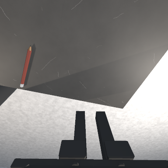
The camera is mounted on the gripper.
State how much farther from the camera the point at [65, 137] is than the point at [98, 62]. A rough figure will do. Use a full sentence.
Measured from the camera, the point at [65, 137] sits behind the point at [98, 62] by 174 centimetres.
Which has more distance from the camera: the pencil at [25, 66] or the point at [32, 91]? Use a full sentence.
Between the point at [32, 91] and the pencil at [25, 66], the one lying at greater depth is the point at [32, 91].
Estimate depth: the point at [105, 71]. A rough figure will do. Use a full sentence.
The estimated depth of the point at [105, 71] from the camera is 22 centimetres.
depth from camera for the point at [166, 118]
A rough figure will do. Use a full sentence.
The z-distance from the camera to the point at [166, 118] is 167 centimetres.
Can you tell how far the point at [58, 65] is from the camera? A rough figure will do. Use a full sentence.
Seen from the camera, the point at [58, 65] lies at a depth of 20 centimetres.
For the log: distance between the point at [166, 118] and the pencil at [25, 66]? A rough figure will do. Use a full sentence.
The direct distance between the point at [166, 118] and the pencil at [25, 66] works out to 226 centimetres.
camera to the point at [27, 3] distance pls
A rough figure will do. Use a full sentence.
The range from the camera to the point at [27, 3] is 14 centimetres.
